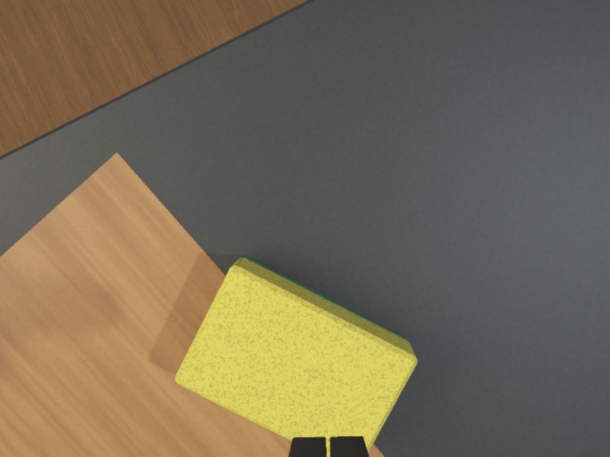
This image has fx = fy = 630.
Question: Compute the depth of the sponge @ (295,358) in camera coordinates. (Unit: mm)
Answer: Relative to the camera, the sponge @ (295,358) sits at a depth of 272 millimetres.

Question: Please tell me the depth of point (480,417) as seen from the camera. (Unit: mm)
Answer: Point (480,417) has a depth from the camera of 306 millimetres.

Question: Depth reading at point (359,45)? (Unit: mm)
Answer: In camera coordinates, point (359,45) has a depth of 290 millimetres.

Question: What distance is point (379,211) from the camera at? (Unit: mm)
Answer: The distance between the lens and point (379,211) is 298 millimetres.

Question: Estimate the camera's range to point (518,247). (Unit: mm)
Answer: From where the picture was taken, point (518,247) is about 297 millimetres away.

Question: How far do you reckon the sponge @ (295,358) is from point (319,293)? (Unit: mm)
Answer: The straight-line distance between the sponge @ (295,358) and point (319,293) is 39 millimetres.

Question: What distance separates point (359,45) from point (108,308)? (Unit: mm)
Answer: Point (359,45) and point (108,308) are 175 millimetres apart.

